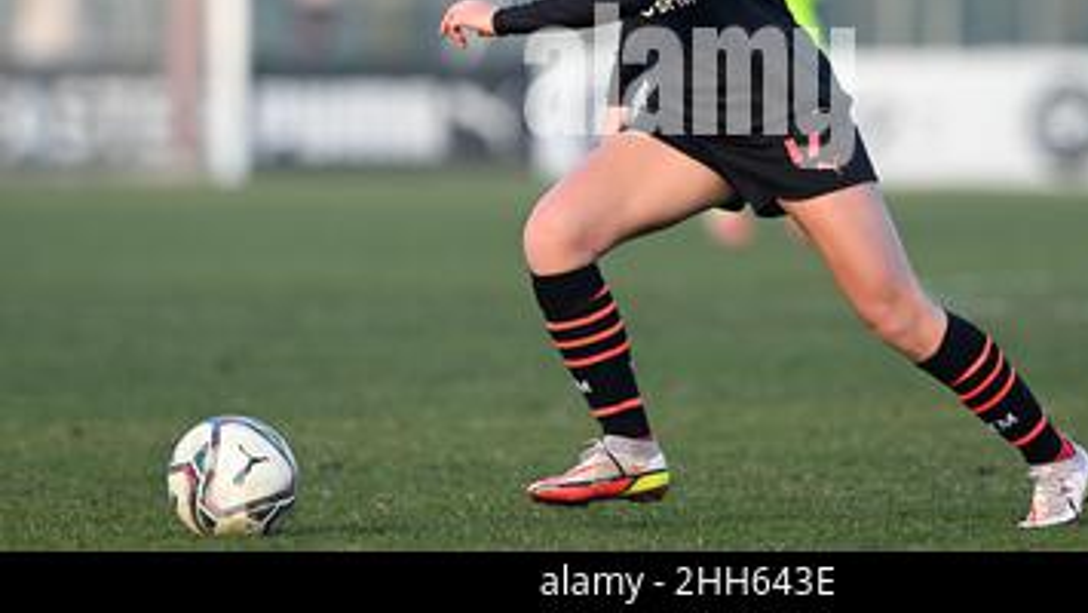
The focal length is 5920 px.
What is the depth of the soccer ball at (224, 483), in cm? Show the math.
Endpoints: (165, 477), (298, 477)
True span: about 32.3 cm
Span in pixels = 298 - 165 = 133 px
Distance = focal length * true span / span in pixels = 5920 * 32.3 / 133 = 1437.7 cm
